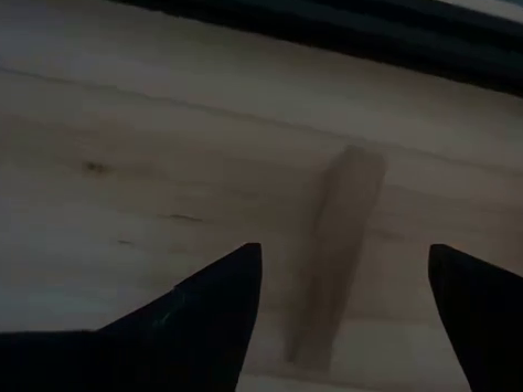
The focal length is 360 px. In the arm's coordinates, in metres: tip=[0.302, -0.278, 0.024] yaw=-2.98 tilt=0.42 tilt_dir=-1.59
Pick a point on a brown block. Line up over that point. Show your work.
Brown block: at (339, 216)
Where the gripper would land: (332, 245)
Error right in the picture ≈ 0.003 m
Error up in the picture ≈ 0.012 m
Picture right, in the arm's axes = (cos(yaw), sin(yaw)) = (cos(-2.98), sin(-2.98)) = (-0.987, -0.161)
Picture up, in the arm's axes = (-sin(yaw), cos(yaw)) = (0.161, -0.987)
Move = error right · picture right + error up · picture up = 0.003 · (-0.987, -0.161) + 0.012 · (0.161, -0.987) = (-0.001, -0.012) m
Target = tip + move = (0.302, -0.278) + (-0.001, -0.012) = (0.301, -0.290) m
Length of the move = √((-0.001)² + (-0.012)²) = 0.012 m
Already lined up (within 0.02 m)? 0.012 < 0.02, so yes
